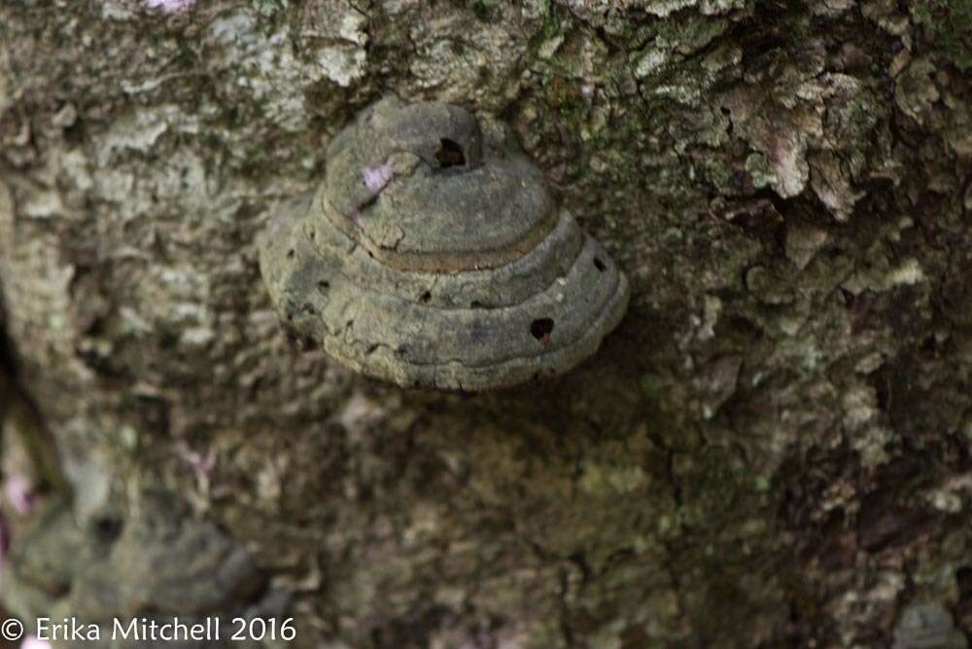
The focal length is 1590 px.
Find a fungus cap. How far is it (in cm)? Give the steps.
Pixel: (438, 258)
Edge pixels: (284, 205), (619, 319)
Size in pixels = √((619 − 284)² + (319 − 205)²) = 354 px
Actual size ≈ 11.3 cm
Depth = focal length × actual size / size in pixels = 1590 × 11.3 / 354 = 50.8 cm
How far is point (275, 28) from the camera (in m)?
0.55
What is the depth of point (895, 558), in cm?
61.1
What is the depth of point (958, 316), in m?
0.56
